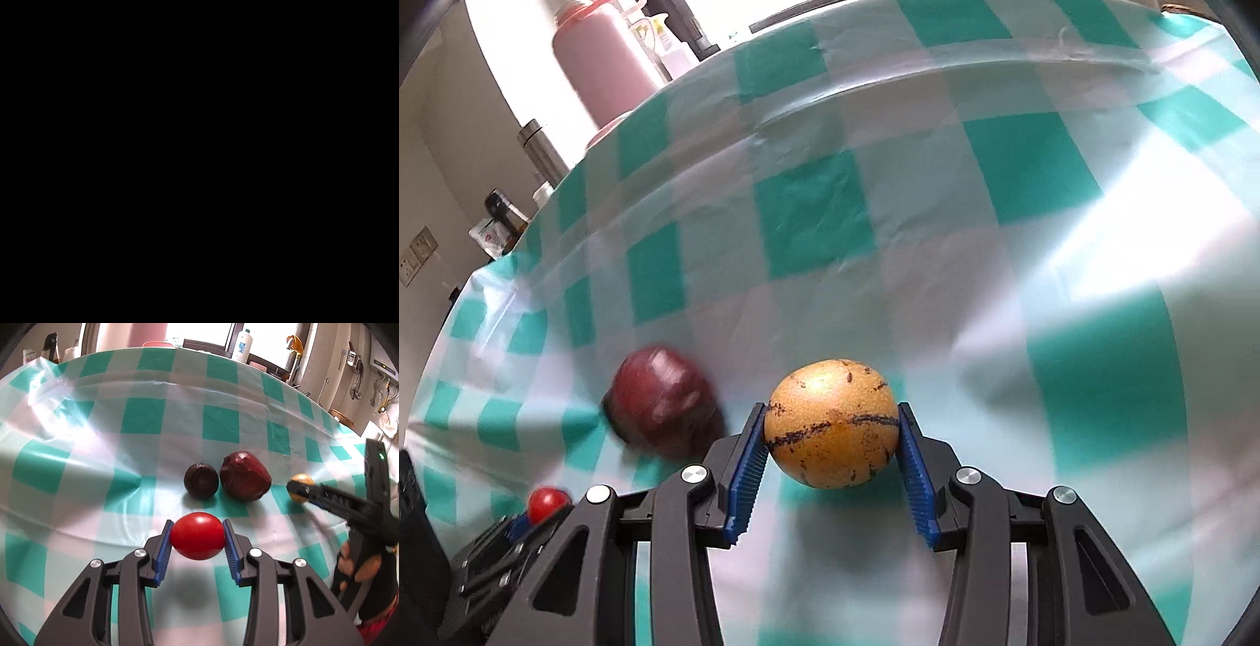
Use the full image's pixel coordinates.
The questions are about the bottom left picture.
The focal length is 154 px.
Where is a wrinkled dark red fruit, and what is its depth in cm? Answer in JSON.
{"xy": [245, 479], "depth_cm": 16.6}
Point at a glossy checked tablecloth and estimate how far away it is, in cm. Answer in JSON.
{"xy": [139, 417], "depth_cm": 18.5}
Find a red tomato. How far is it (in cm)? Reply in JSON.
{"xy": [197, 539], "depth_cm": 9.3}
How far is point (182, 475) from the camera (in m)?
0.20
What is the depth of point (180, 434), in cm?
19.8
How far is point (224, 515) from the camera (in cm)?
17.1
